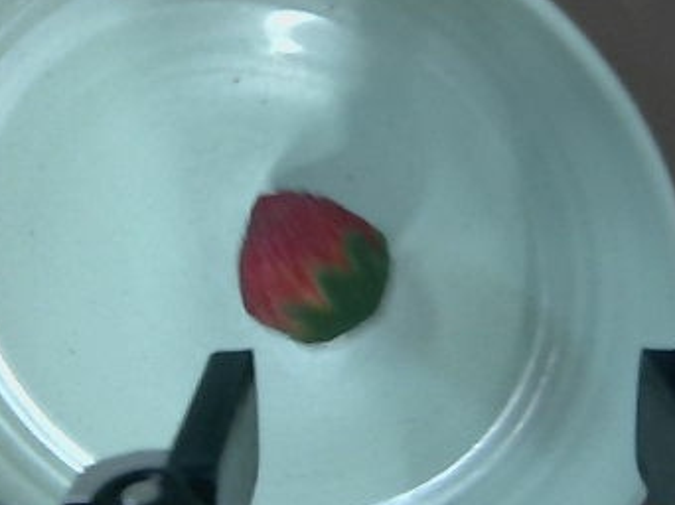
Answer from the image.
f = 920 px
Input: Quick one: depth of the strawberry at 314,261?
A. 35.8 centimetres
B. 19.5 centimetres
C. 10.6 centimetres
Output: B
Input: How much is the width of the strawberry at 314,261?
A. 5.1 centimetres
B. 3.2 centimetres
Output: B
